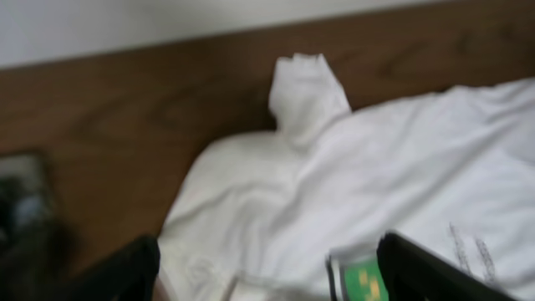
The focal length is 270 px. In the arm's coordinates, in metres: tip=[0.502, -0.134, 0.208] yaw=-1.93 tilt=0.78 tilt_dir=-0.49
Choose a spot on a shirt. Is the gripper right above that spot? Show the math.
Shirt: pixel (393, 159)
Where the gripper would land: (243, 242)
Offset right in the picture ≈ 0.184 m
Offset up in the picture ≈ 0.100 m
Picture right, in the arm's axes = (cos(yaw), sin(yaw)) = (cos(-1.93), sin(-1.93)) = (-0.352, -0.936)
Picture up, in the arm's axes = (-sin(yaw), cos(yaw)) = (0.936, -0.352)
Move = offset right × picture right + offset up × picture up = 0.184 × (-0.352, -0.936) + 0.100 × (0.936, -0.352) = (0.029, -0.207) m
Target = tip + move = (0.502, -0.134) + (0.029, -0.207) = (0.531, -0.341) m
Distance to move = √(0.029² + (-0.207)²) = 0.209 m
Lined up (within 0.02 m)? 0.209 ≥ 0.02, so no
